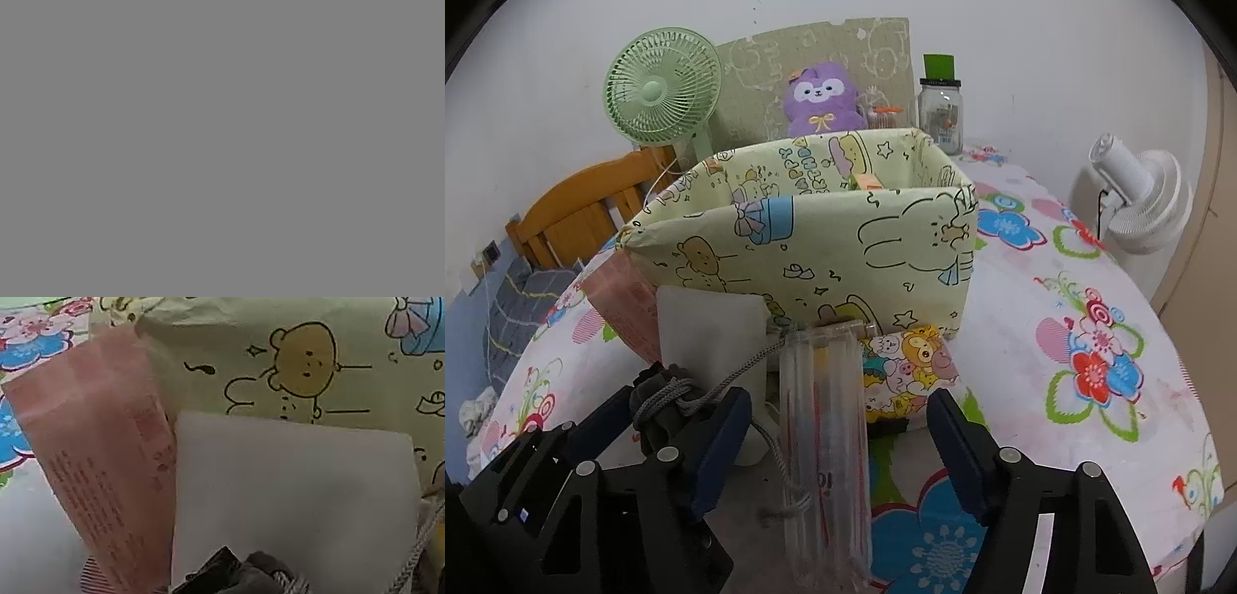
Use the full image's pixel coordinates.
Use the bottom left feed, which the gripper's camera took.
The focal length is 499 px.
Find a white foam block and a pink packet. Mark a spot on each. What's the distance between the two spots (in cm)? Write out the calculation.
White foam block: at (292, 494), depth: about 13.3 cm
Pink packet: at (102, 463), depth: about 13.0 cm
Gap across the image: about 5.2 cm
Depth gap = 13.3 - 13.0 = 0.3 cm
Distance = sqrt(gap across the image^2 + depth gap^2) = sqrt(5.2^2 + 0.3^2) = 5.2 cm
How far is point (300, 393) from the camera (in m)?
0.148
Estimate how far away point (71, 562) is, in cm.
18.6
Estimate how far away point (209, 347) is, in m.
0.134
